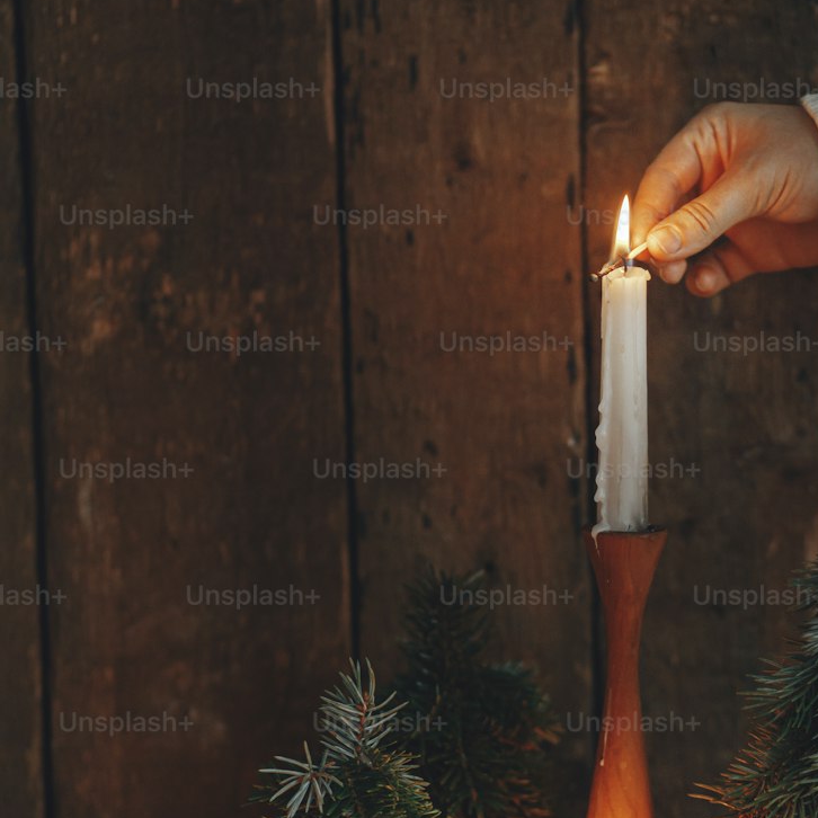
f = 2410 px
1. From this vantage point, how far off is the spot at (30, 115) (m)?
1.130
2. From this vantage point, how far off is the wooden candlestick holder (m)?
1.000
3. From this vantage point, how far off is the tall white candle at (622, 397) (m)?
0.984
